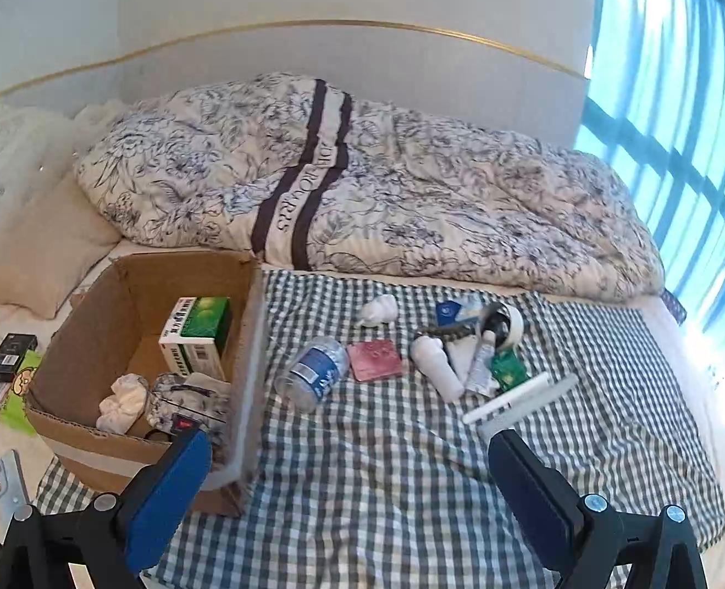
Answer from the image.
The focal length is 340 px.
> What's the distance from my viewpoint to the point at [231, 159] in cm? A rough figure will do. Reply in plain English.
Relative to the camera, the point at [231, 159] sits at a depth of 78 cm.
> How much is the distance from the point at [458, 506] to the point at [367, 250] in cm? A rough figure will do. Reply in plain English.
The estimated distance from the point at [367, 250] to the point at [458, 506] is 46 cm.
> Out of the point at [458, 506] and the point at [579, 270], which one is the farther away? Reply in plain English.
Of the point at [458, 506] and the point at [579, 270], the one sitting further away is the point at [579, 270].
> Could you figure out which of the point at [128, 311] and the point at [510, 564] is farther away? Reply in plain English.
Between the point at [128, 311] and the point at [510, 564], the object deeper in the scene is the point at [128, 311].
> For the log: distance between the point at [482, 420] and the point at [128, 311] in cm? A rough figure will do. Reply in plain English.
A straight line from the point at [482, 420] to the point at [128, 311] would be 52 cm long.
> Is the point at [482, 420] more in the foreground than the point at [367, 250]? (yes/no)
yes
